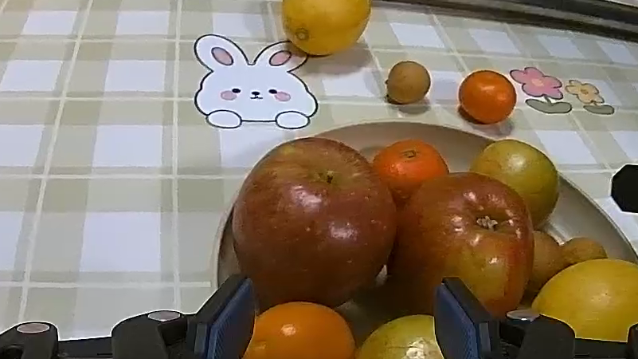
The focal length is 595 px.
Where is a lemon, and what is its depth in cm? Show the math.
Pixel: (326, 11)
Endpoints: (282, 24), (370, 0)
Apparent span = √((370 − 282)² + (24 − 0)²) = 91 px
Real span ≈ 5.9 cm
Distance from the camera = focal length × real span / apparent span = 595 × 5.9 / 91 = 38.6 cm
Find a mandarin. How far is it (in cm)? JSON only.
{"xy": [486, 96], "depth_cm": 35.4}
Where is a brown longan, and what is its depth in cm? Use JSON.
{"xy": [408, 82], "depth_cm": 35.6}
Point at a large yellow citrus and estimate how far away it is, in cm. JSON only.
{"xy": [601, 300], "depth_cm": 20.4}
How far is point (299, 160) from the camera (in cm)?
22.2
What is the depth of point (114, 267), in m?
0.237
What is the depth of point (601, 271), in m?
0.216
